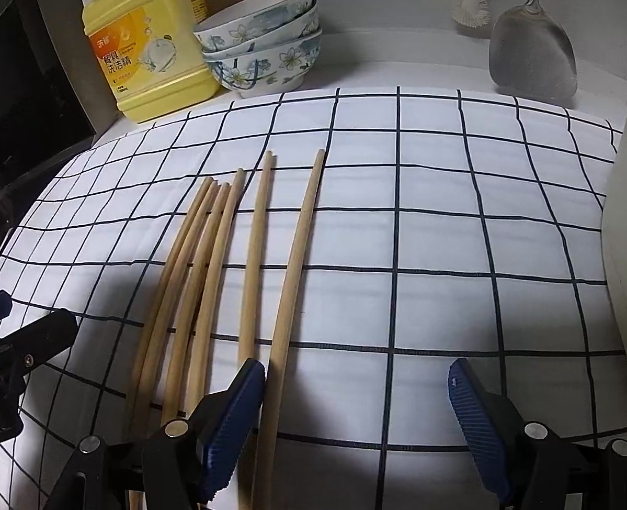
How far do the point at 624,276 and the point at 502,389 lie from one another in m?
0.080

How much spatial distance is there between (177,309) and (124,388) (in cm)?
5.1

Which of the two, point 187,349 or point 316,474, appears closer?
point 316,474

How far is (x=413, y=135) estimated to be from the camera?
0.205 m

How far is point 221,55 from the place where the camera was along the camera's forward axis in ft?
0.781

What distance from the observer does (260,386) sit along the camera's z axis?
10.9 cm

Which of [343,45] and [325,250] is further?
[343,45]

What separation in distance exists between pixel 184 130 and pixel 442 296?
0.846 ft

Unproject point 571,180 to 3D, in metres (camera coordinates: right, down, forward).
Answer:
(0.173, -0.058, 0.164)

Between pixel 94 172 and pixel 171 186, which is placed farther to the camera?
pixel 94 172

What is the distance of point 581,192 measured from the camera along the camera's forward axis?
0.156 m

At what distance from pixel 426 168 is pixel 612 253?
12.0cm

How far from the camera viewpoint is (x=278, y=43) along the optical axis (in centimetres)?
23.1

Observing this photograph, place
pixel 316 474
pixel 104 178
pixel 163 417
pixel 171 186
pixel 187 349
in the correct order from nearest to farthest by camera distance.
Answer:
pixel 316 474, pixel 163 417, pixel 187 349, pixel 171 186, pixel 104 178

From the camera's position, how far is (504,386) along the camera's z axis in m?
0.103

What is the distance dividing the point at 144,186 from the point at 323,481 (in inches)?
9.51

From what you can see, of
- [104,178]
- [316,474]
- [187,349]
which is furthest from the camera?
[104,178]

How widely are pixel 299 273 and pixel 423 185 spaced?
8.9cm

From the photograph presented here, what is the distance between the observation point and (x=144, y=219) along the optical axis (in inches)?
8.17

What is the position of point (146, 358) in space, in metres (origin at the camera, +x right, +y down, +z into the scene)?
(-0.085, 0.048, 0.139)

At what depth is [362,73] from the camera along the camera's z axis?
11.89 inches

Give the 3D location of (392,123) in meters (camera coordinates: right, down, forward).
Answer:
(0.054, -0.095, 0.213)

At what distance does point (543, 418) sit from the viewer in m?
0.091
